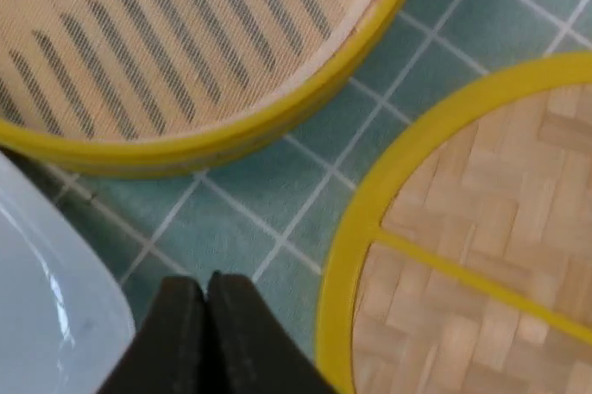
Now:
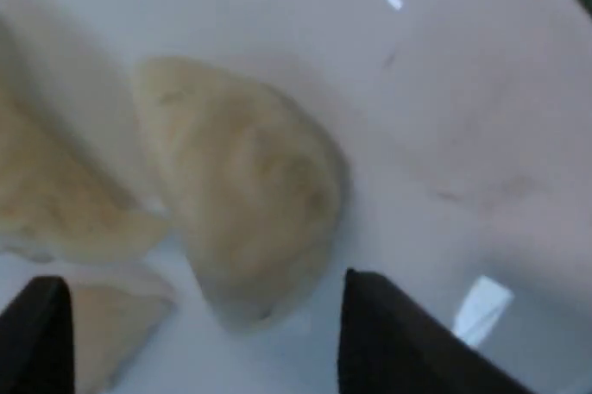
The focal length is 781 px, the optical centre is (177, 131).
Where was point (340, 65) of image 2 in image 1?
[24, 278]
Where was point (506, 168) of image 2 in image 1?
[84, 315]
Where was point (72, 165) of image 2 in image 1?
out of view
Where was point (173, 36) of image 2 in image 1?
out of view
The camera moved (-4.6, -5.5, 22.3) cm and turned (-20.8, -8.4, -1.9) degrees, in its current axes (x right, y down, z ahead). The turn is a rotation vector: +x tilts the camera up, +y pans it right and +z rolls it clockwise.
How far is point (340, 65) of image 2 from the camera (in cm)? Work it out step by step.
Same point in image 1: (24, 278)
Lens distortion: small
Without the rotation = (24, 278) rotated by (20.8, 8.4, 1.9) degrees = (142, -12)
Disparity in x = 142 - 340 = -198 px
Pixels from centre = 142 - 177 = -35 px
Depth = (focal length * move right - pixels from centre * move ahead) / disparity = (781 * (-4.6) - (-35) * 22.3) / (-198) = (-3592.6 - (-780.5)) / (-198) = -2812.1 / (-198) = 14.2 cm
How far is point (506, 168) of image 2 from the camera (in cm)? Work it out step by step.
Same point in image 1: (84, 315)
Lens distortion: small
Without the rotation = (84, 315) rotated by (20.8, 8.4, 1.9) degrees = (200, 26)
Disparity in x = 200 - 506 = -306 px
Pixels from centre = 200 - 177 = 23 px
Depth = (focal length * move right - pixels from centre * move ahead) / disparity = (781 * (-4.6) - 23 * 22.3) / (-306) = (-3592.6 - 512.9) / (-306) = -4105.5 / (-306) = 13.4 cm
